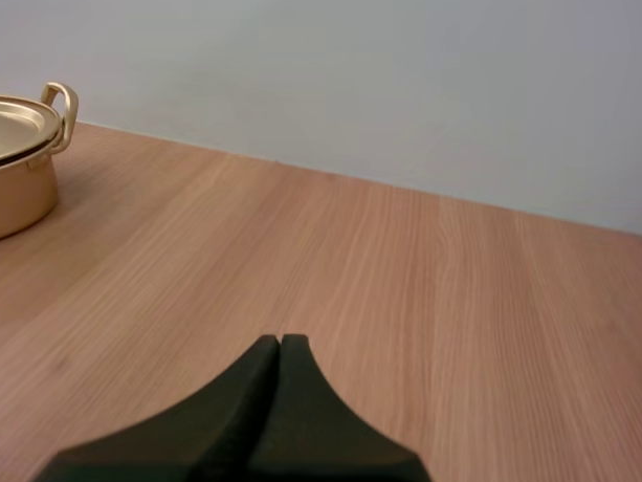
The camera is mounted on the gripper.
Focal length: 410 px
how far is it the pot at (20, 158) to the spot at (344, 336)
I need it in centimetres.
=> Roughly 29.0 centimetres
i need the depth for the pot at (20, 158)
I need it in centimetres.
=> Roughly 32.3 centimetres
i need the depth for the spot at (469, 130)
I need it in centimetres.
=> Roughly 43.0 centimetres
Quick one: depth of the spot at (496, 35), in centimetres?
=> Roughly 37.5 centimetres
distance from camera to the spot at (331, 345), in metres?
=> Roughly 0.281 metres
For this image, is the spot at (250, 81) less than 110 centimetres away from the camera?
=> Yes
